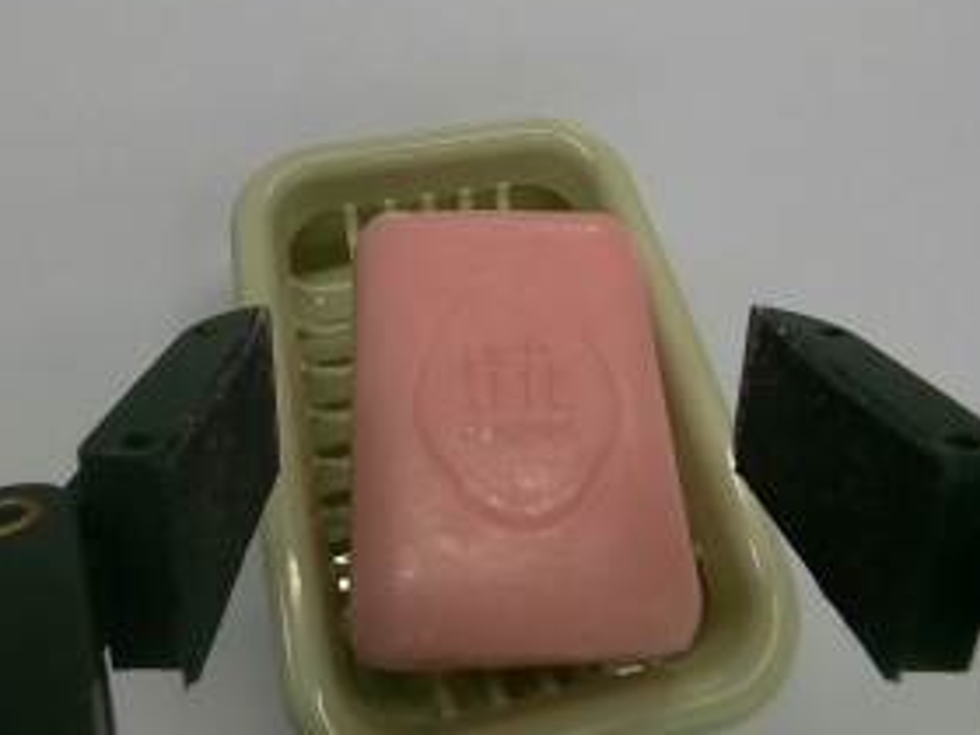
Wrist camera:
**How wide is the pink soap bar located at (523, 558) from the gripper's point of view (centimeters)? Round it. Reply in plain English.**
Edge to edge, the pink soap bar located at (523, 558) spans 5cm.

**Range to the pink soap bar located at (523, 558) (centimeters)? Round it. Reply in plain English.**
In camera coordinates, the pink soap bar located at (523, 558) has a depth of 11cm.

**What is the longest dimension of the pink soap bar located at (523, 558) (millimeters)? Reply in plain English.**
In the real world, the longest dimension of the pink soap bar located at (523, 558) is about 76mm.

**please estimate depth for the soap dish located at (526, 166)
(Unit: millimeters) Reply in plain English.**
The soap dish located at (526, 166) sits 170mm from the camera.

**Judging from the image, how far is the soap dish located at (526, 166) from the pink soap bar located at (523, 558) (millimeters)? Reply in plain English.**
The vector from the soap dish located at (526, 166) to the pink soap bar located at (523, 558) has a length of 90mm.

